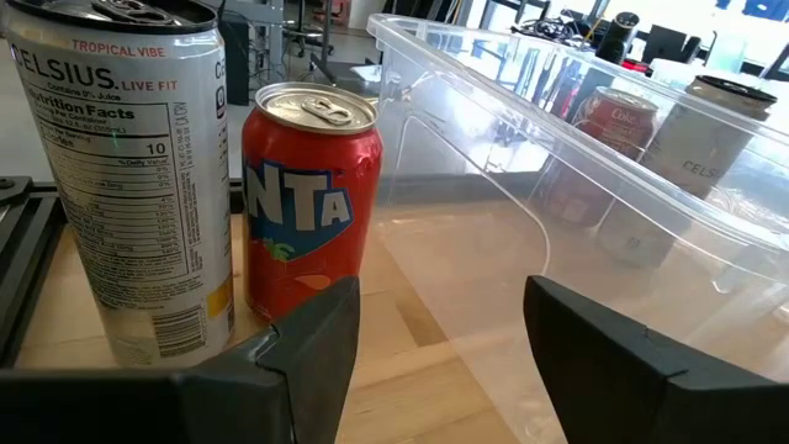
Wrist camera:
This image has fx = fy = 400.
I need to point straight at the red Fanta can at 311,196. How much left/right, how much up/down? Answer in a sentence.

Lining the jaws up with the red Fanta can at 311,196 requires a translation of 1.8 inches left and 0.4 inches up.

how far in front of the tool tip is the red Fanta can at 311,196, along the approach
Answer in a sentence.

In the gripper's forward direction, the gap from the tips to the red Fanta can at 311,196 measures 2.6 inches.

